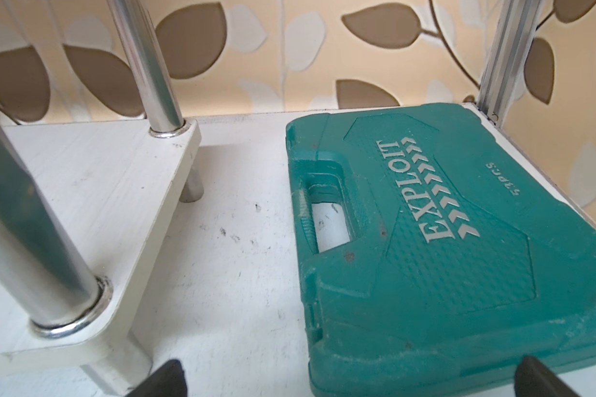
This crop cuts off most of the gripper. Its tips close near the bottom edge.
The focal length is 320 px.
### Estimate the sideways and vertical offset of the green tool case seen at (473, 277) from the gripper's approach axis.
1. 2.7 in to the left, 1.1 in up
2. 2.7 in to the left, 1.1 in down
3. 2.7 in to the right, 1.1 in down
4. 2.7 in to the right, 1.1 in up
3

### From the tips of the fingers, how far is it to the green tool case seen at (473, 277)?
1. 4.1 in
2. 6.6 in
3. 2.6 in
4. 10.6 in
1

